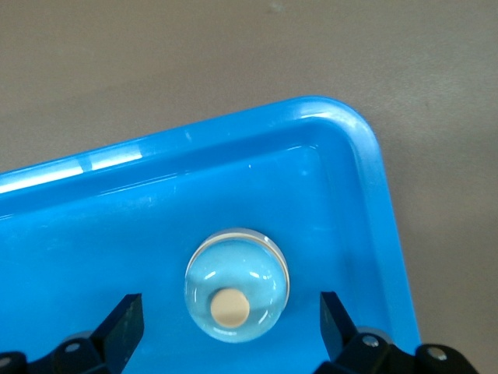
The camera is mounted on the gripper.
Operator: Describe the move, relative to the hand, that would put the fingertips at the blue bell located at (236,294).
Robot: 0.3 centimeters to the right; 0.8 centimeters up; 1.3 centimeters back
